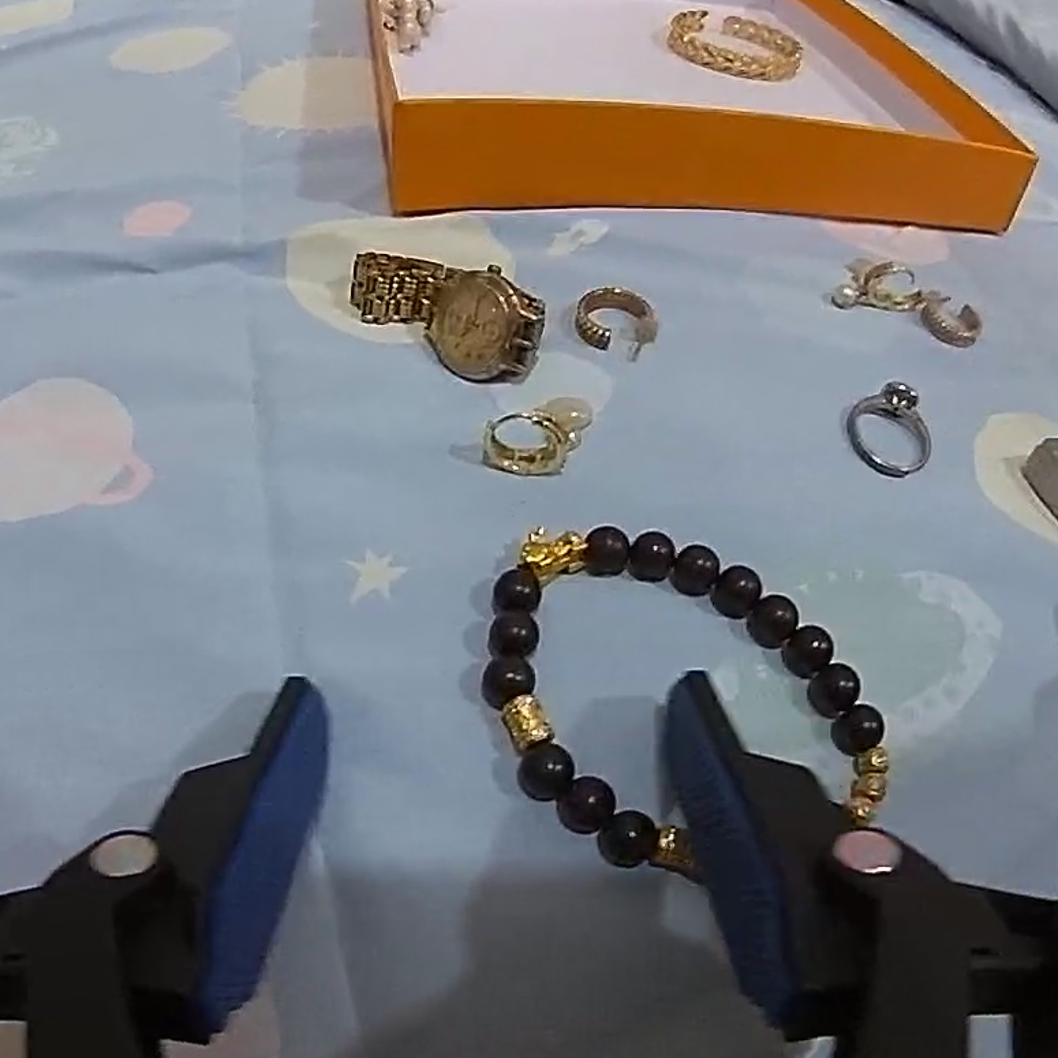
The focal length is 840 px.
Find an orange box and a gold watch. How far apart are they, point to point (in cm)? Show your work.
Orange box: pixel (593, 137), depth ~ 20.1 cm
Gold watch: pixel (486, 322), depth ~ 17.4 cm
Gap in the image plane ~ 6.0 cm
Depth gap = 20.1 - 17.4 = 2.7 cm
Distance = sqrt(gap in the image plane**2 + depth gap**2) = sqrt(6.0**2 + 2.7**2) = 6.6 cm
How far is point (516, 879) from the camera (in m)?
0.11
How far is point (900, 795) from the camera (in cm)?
12.1
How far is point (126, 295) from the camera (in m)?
0.19
